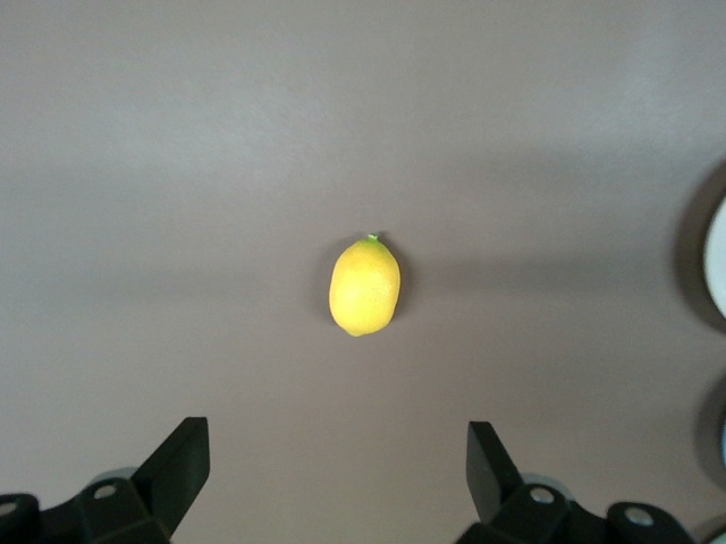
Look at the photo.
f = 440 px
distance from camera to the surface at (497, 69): 37.5 centimeters.
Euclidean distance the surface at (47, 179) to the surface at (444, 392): 45.2 centimeters.
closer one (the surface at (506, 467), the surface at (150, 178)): The surface at (506, 467).
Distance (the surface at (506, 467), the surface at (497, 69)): 35.1 centimeters.
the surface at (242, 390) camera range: 47.8 centimeters.
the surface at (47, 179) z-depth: 42.7 centimeters.
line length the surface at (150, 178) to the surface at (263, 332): 18.7 centimeters.
